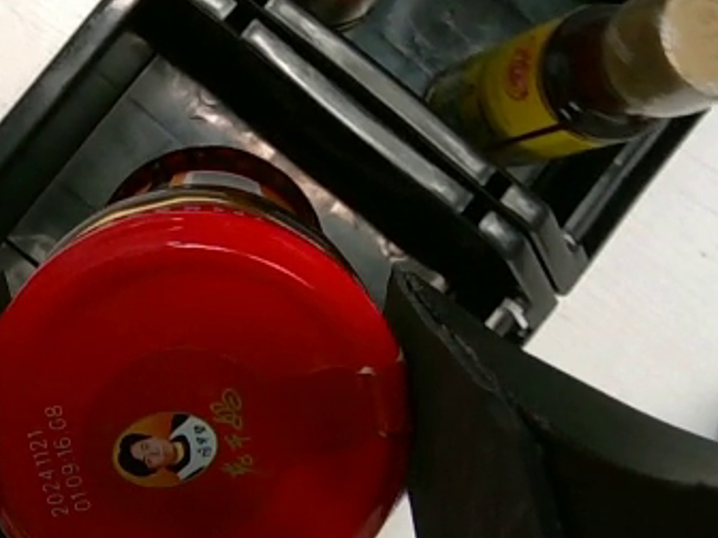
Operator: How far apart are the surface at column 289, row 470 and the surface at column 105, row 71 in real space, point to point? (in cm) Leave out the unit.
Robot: 17.1
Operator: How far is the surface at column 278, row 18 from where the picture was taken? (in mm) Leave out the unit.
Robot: 234
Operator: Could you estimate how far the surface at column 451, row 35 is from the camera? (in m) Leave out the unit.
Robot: 0.325
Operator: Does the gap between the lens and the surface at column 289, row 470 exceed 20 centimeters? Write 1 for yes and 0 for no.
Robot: 0
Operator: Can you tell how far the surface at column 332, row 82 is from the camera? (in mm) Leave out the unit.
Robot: 241
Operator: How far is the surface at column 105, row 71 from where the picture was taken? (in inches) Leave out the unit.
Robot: 9.8
